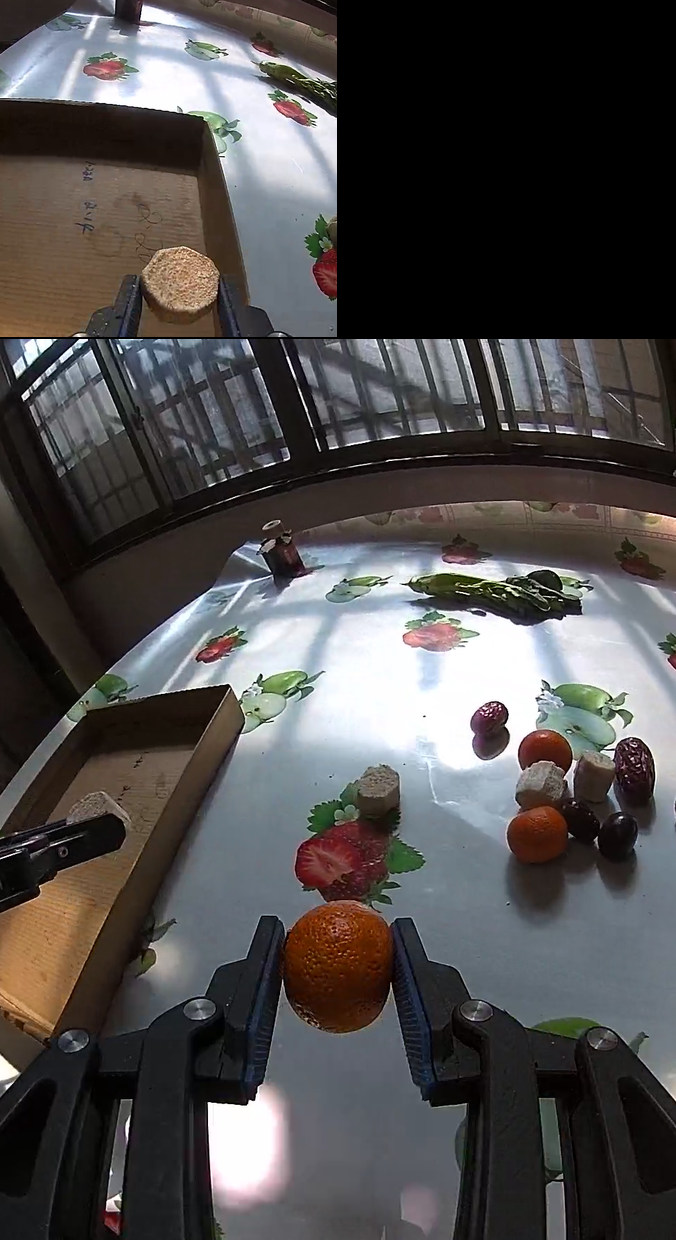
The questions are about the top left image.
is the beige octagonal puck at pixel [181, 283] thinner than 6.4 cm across yep
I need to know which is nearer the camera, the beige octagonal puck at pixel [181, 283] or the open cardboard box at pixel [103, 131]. beige octagonal puck
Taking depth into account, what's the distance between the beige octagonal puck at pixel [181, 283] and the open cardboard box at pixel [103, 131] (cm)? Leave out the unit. 18.3
